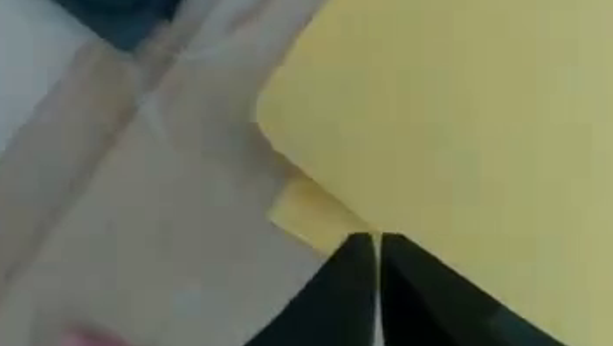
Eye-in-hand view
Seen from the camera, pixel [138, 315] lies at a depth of 12.2 cm.
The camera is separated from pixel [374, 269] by 8.7 cm.
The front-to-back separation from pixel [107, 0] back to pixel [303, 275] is 2.3 cm.
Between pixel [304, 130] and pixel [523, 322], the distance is 6.7 cm.
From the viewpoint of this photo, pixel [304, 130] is 12.4 cm away.
